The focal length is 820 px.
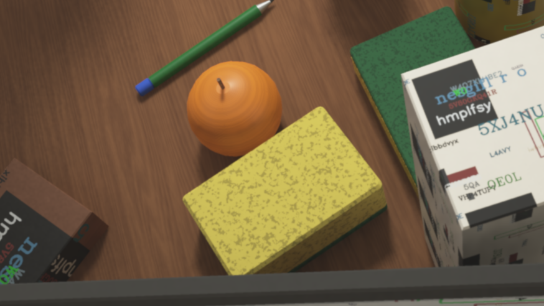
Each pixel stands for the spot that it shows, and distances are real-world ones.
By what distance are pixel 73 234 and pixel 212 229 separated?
9.4cm

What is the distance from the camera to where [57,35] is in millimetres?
615

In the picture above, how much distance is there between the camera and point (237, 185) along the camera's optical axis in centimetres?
48.7

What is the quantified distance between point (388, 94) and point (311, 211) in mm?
93

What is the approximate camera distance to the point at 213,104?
0.497 meters

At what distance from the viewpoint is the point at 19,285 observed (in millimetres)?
300

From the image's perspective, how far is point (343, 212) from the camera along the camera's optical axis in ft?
1.534

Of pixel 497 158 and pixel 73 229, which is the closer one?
pixel 497 158

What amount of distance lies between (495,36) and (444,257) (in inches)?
7.25

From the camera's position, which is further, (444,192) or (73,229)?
(73,229)

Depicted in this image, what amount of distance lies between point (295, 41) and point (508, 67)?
10.83 inches

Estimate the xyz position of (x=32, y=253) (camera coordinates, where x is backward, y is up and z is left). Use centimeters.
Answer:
(-51.0, -6.2, 14.9)

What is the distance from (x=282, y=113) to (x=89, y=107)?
0.140 metres

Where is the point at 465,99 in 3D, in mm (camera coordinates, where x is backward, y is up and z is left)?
(-304, 20, -72)

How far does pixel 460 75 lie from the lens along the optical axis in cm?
30.9

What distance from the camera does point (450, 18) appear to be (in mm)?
519

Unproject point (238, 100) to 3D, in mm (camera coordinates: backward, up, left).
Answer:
(-494, 32, 20)

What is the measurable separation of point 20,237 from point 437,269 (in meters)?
0.326

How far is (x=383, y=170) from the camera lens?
1.686ft

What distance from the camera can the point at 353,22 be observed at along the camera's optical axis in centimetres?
56.4
